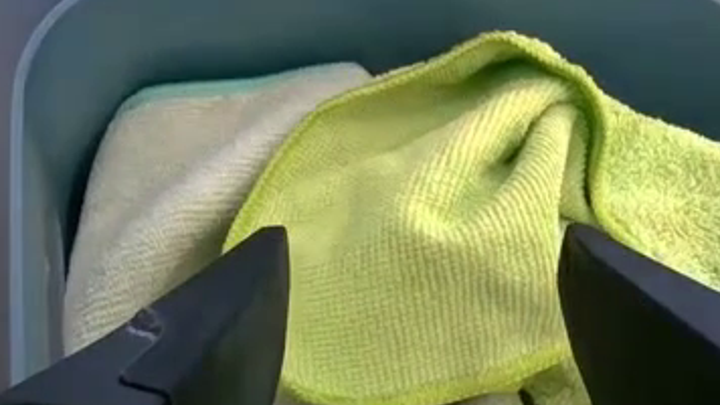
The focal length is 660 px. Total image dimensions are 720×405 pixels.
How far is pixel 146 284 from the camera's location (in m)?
0.169

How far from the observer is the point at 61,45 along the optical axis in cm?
17.2

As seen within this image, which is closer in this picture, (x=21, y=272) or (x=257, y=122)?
(x=21, y=272)

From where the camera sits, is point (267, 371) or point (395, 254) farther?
point (395, 254)

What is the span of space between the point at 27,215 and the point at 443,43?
164 mm

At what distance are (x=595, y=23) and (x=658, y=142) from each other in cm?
9.5

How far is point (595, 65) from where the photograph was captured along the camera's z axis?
0.983 feet

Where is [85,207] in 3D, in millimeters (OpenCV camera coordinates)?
(-78, 1, 189)

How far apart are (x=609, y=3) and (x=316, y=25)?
13.2 cm

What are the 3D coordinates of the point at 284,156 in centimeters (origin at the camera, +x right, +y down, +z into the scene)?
(-2.1, -1.3, 18.3)

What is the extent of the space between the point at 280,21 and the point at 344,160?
0.063 meters

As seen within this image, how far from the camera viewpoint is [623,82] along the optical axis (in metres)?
0.299

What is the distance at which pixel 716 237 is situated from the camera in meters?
0.188

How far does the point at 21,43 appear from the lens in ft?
0.995

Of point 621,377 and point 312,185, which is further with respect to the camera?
point 312,185

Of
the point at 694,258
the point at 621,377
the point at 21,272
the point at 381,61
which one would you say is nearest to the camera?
the point at 621,377

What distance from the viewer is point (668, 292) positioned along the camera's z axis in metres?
0.080

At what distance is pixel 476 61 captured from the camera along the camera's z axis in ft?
0.618

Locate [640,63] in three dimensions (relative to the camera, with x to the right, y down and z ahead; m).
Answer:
(0.127, -0.063, 0.290)

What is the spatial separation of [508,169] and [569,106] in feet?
0.095

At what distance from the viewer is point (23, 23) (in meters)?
0.309

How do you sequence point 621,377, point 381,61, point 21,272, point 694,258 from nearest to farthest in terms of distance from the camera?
point 621,377 < point 21,272 < point 694,258 < point 381,61

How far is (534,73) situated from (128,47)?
4.71 inches
